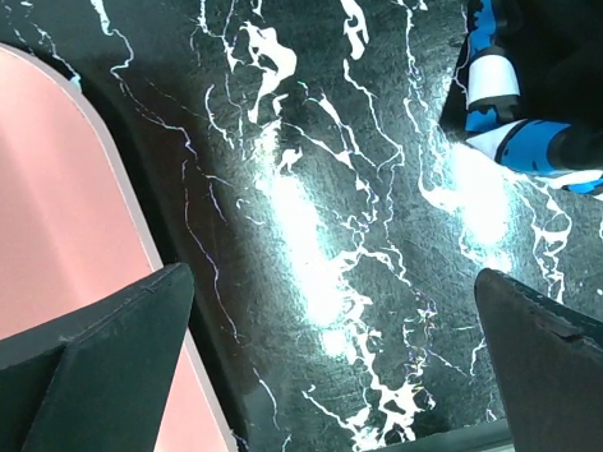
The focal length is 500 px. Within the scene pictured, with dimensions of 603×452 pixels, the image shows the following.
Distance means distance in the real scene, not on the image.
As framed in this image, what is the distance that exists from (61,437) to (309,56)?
0.26 m

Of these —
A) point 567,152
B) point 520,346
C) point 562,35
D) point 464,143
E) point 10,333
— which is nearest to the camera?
point 520,346

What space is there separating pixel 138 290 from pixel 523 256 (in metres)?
0.28

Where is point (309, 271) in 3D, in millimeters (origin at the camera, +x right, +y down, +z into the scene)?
(6, 30, 338)

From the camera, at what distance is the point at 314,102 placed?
12.06 inches

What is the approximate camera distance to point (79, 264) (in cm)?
31.7

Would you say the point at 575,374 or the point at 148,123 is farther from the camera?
the point at 148,123

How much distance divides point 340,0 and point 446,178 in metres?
0.13

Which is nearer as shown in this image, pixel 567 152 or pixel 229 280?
pixel 567 152

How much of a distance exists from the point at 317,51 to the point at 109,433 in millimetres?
249

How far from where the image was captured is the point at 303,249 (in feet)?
1.09

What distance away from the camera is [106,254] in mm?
314

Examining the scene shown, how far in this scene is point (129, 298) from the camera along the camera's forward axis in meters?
0.12

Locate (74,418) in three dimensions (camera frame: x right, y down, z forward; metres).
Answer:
(-0.039, 0.033, 0.088)

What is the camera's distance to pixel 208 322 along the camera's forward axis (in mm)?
354

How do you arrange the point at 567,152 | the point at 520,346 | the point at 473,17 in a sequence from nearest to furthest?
the point at 520,346
the point at 567,152
the point at 473,17

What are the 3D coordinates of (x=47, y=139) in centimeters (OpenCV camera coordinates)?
(-14.6, -5.0, 29.7)

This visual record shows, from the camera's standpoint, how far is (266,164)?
319 mm

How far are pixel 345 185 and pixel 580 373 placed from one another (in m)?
0.24

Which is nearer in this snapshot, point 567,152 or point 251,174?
point 567,152

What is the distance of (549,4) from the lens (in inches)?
10.39

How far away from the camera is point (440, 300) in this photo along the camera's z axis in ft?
1.11

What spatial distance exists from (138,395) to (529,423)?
0.09 m
